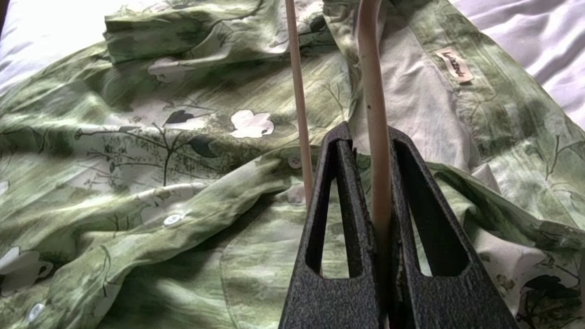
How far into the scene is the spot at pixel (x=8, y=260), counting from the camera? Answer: Around 0.343 m.
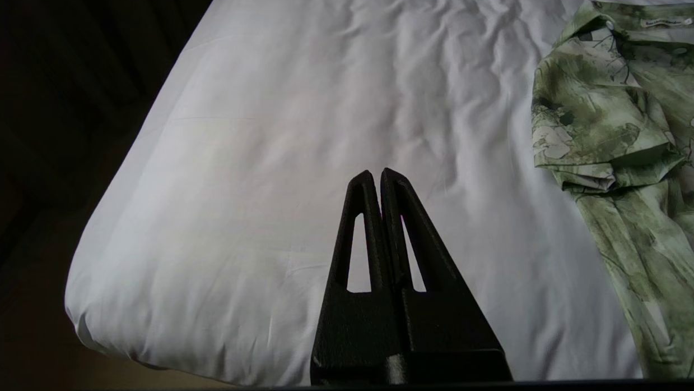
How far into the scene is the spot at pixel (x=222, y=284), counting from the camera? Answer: Around 0.296 m.
